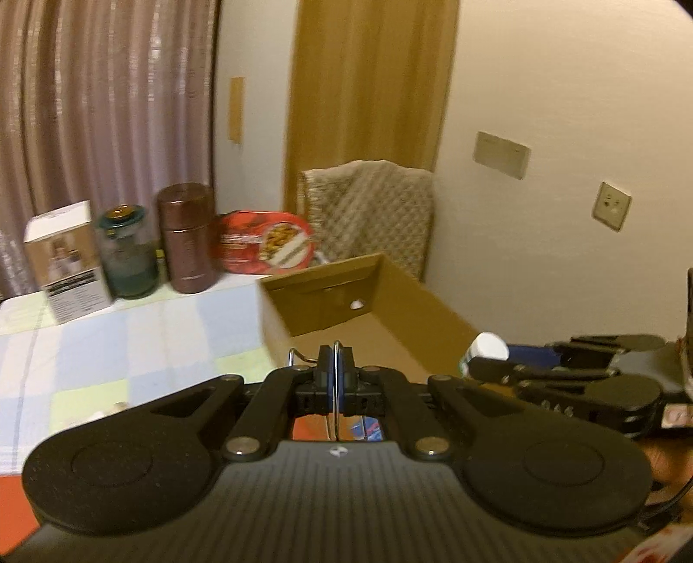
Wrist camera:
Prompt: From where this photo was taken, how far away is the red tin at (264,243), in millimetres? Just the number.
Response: 644

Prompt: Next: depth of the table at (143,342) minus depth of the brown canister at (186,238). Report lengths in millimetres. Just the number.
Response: -72

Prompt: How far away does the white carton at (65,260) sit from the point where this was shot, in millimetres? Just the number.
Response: 414

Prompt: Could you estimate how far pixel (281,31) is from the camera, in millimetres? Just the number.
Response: 586

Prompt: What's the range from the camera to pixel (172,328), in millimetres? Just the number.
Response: 504

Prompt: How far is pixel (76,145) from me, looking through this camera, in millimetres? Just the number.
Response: 940

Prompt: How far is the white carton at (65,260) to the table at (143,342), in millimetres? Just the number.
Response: 209

